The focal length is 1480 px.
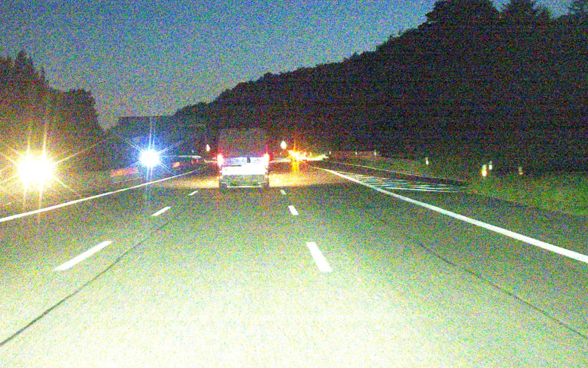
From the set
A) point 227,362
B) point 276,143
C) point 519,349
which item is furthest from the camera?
point 276,143

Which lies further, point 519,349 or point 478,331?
point 478,331

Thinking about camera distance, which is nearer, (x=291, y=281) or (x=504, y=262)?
(x=291, y=281)

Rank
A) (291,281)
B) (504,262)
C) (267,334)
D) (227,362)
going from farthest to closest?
(504,262) → (291,281) → (267,334) → (227,362)

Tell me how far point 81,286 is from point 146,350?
19.4 feet

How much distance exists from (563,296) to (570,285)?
138 cm

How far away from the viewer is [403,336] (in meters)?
13.0

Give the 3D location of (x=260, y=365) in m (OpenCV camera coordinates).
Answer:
(-0.26, 1.36, 11.18)

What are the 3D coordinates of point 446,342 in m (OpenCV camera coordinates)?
(1.29, 1.33, 12.59)

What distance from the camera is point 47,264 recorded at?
21.1m

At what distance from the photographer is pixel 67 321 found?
14.0 metres

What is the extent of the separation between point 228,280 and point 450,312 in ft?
14.0

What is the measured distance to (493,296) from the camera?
16.7m

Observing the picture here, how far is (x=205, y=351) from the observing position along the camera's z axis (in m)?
11.8

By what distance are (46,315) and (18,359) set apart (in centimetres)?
314

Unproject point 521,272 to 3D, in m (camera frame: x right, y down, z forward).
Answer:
(3.00, 1.16, 19.66)

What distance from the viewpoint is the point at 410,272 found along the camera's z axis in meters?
19.9

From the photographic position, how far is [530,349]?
1222 cm

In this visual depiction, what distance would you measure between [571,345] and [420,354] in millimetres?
1468

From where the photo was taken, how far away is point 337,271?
65.6ft

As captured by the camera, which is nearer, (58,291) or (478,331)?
(478,331)

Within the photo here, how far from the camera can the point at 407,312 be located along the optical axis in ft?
48.8

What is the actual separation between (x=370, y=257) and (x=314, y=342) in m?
10.2
